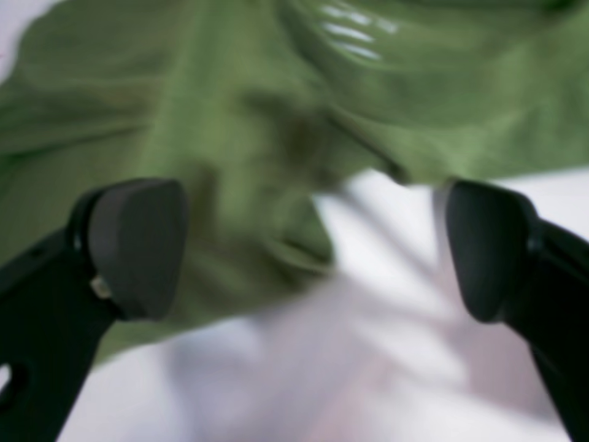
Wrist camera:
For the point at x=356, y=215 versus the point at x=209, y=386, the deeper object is the point at x=209, y=386.
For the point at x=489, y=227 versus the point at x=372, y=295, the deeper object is the point at x=372, y=295.
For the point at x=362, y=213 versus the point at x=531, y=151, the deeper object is the point at x=362, y=213.
